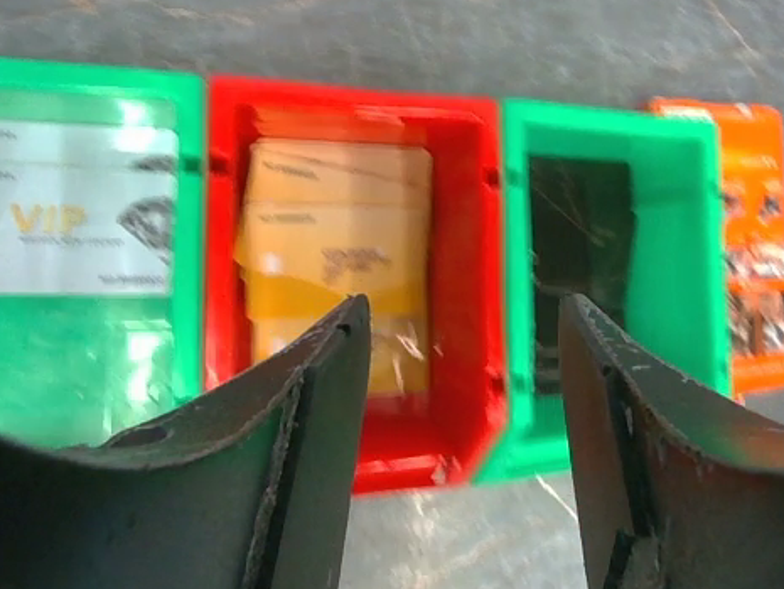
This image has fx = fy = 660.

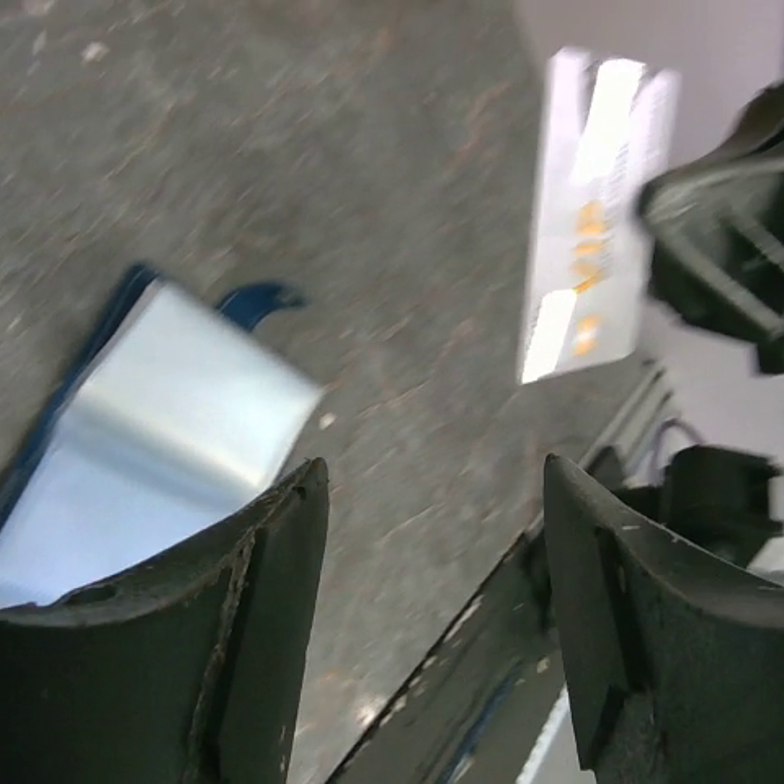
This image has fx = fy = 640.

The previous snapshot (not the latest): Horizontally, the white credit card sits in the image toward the left.
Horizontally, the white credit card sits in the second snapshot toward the right.
